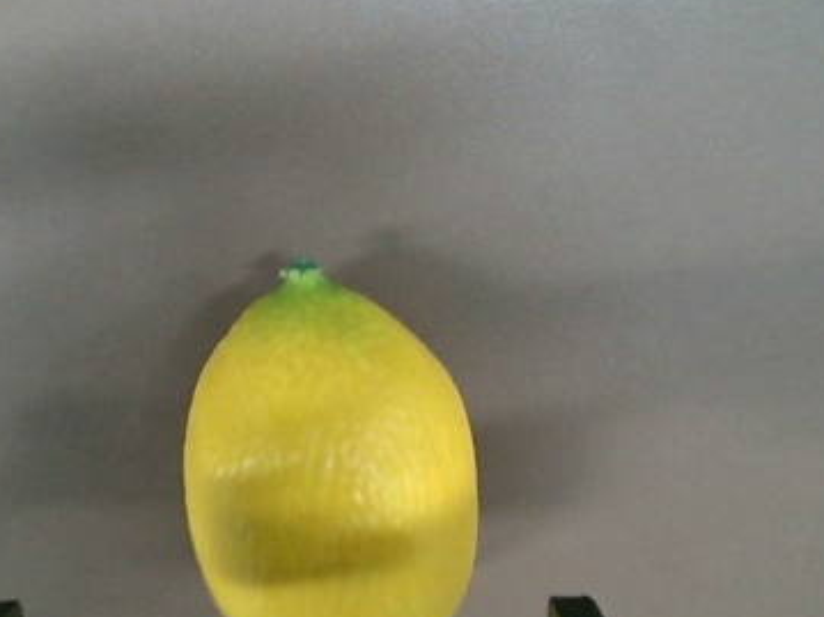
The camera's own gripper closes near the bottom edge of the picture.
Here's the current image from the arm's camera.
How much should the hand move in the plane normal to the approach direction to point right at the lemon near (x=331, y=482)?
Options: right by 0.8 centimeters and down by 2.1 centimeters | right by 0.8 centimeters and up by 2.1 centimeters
right by 0.8 centimeters and up by 2.1 centimeters
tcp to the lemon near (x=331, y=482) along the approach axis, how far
1.1 centimeters
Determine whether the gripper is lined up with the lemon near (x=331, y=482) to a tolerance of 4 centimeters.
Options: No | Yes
Yes
